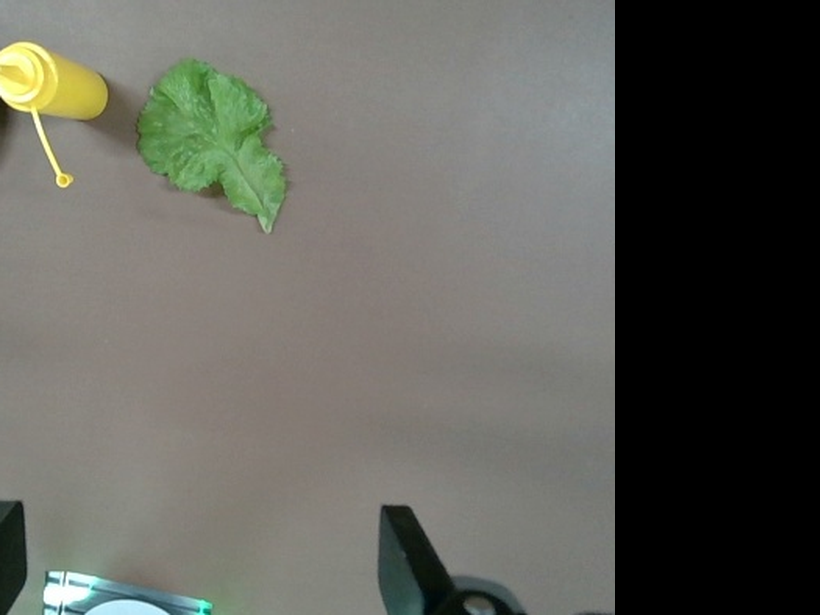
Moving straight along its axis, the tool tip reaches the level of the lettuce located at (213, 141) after 416 millimetres.
